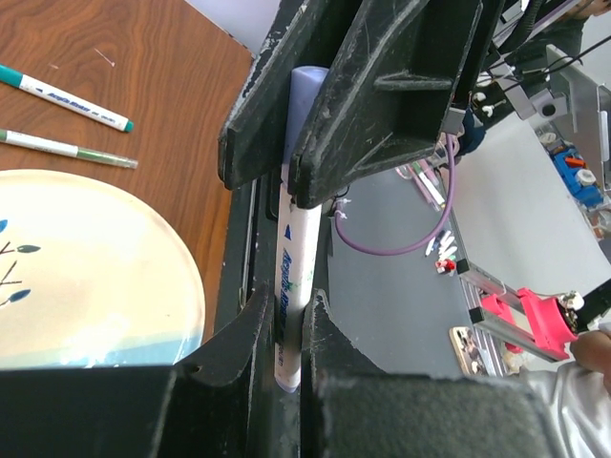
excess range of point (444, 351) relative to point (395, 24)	52.7 cm
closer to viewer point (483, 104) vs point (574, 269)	Point (483, 104)
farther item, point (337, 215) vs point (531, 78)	Point (531, 78)
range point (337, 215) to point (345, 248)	5.2 cm
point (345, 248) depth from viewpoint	54.8 cm
